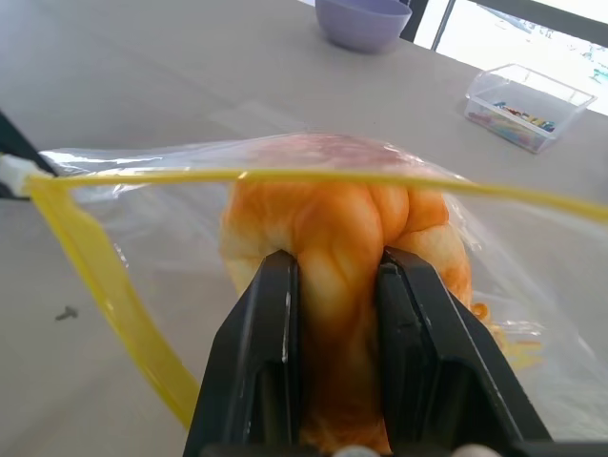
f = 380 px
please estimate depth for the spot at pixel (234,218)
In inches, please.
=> 4.1 in
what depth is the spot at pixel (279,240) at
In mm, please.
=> 89 mm
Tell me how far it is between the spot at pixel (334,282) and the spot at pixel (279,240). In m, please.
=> 0.020 m
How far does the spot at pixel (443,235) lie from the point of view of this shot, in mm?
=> 96 mm
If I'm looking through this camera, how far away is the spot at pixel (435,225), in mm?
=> 97 mm
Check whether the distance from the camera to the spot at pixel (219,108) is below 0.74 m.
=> yes
